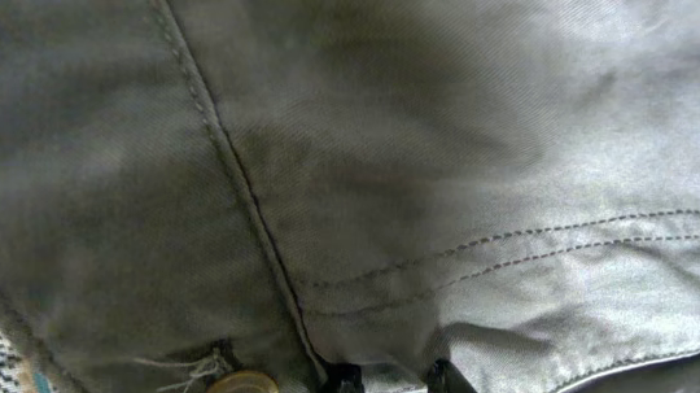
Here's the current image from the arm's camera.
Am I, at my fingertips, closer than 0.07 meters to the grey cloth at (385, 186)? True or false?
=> True
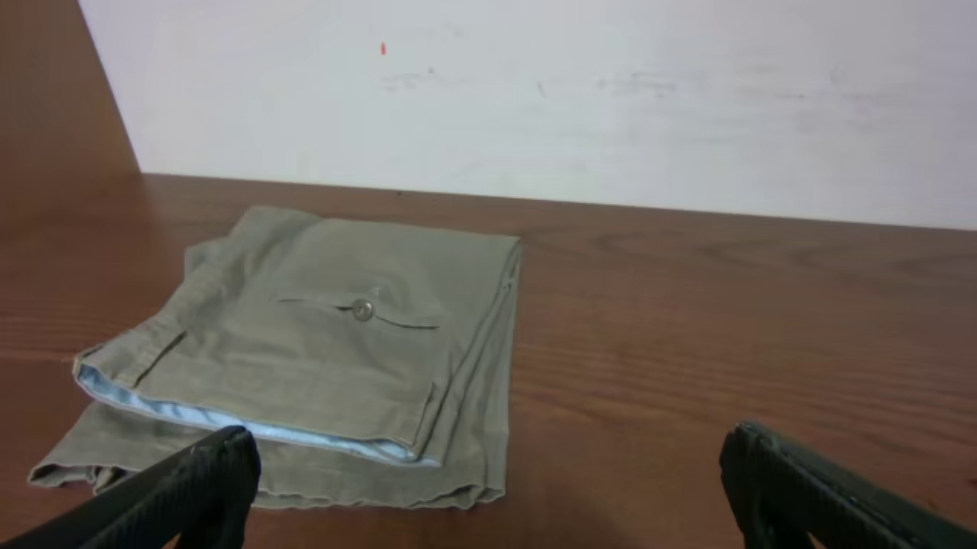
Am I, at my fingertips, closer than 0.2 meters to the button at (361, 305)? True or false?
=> False
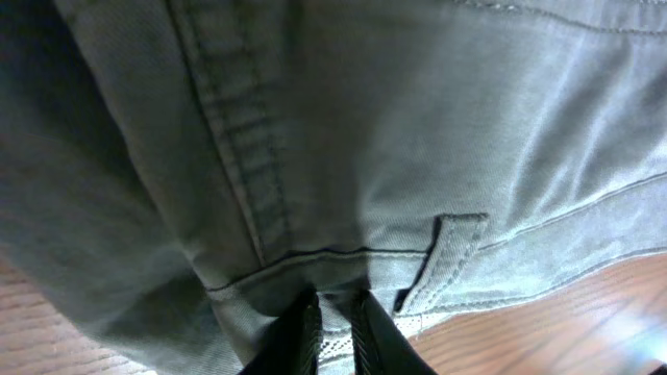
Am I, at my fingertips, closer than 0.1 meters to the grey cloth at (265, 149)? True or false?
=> True
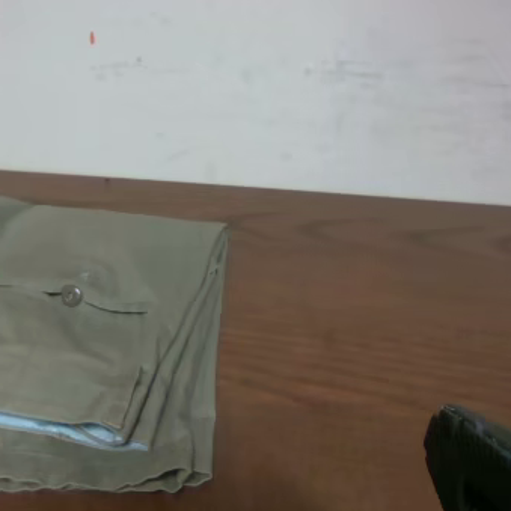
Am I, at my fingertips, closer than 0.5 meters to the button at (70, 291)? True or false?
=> True
